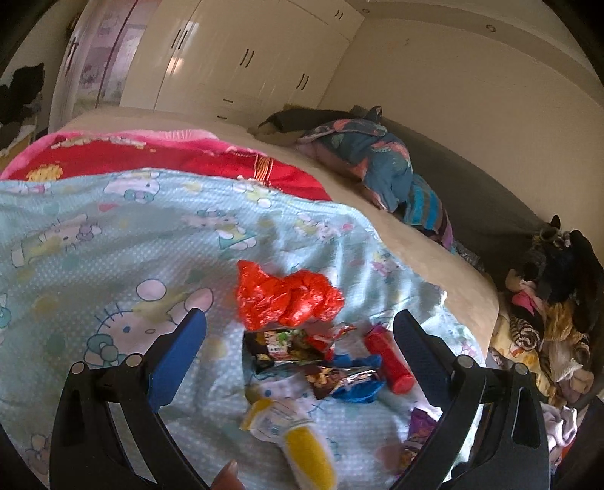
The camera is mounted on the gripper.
The vector from pixel (407,224) to the crumpled red plastic bag at (283,298) has a length of 40.3 inches.
In the real scene, the red blanket at (170,158) and pixel (372,307) are separated by 21.1 inches, point to point.
Pixel (409,289) is farther from the camera than the crumpled red plastic bag at (283,298) by 8.2 inches.
Out of the red blanket at (170,158) and the red tube at (389,358), closest to the camera is the red tube.
